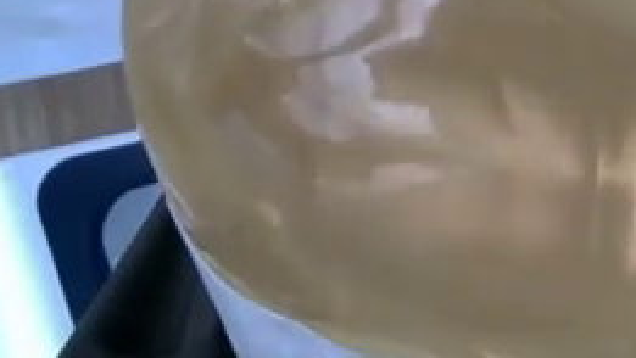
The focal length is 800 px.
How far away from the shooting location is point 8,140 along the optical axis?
0.821ft

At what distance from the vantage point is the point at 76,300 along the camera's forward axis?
0.20m

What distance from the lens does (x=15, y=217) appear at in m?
0.20

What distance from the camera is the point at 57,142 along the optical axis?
0.847 feet

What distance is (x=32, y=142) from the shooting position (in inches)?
10.01

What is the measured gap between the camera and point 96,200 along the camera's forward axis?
205 millimetres

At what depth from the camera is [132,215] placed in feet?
0.69
